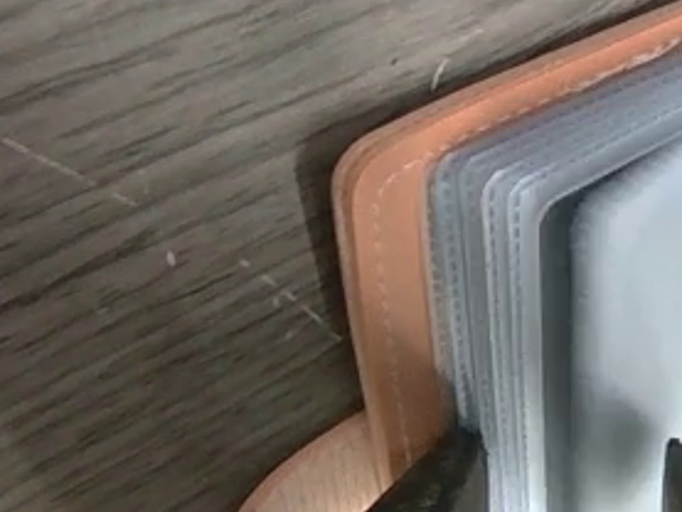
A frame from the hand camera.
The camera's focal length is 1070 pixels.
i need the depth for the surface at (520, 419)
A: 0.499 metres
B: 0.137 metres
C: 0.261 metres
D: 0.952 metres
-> B: 0.137 metres
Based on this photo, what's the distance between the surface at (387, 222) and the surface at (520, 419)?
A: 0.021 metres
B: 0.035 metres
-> B: 0.035 metres
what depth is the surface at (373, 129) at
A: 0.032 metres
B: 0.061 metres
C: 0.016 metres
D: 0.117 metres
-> D: 0.117 metres
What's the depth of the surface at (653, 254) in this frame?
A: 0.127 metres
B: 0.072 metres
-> A: 0.127 metres
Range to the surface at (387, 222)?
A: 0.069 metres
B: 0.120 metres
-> B: 0.120 metres
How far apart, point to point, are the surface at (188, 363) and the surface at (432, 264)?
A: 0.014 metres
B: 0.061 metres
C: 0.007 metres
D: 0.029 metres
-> D: 0.029 metres
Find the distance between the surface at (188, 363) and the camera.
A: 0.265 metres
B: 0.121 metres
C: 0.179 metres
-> B: 0.121 metres
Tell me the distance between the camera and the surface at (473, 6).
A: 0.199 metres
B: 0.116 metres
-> B: 0.116 metres
